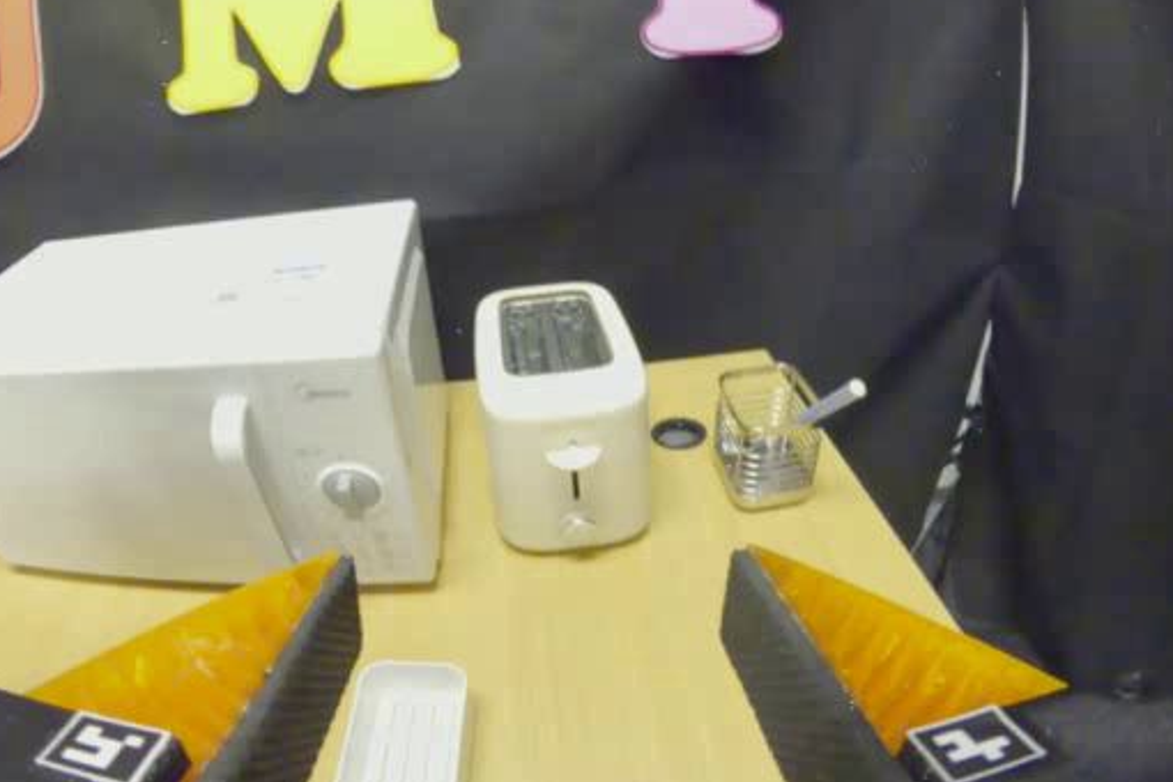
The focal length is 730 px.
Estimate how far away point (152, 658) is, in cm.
9.3
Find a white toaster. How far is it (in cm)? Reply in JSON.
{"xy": [560, 371], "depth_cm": 53.9}
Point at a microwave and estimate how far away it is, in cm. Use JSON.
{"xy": [182, 382], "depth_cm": 42.6}
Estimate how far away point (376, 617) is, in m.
0.499
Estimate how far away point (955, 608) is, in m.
1.014
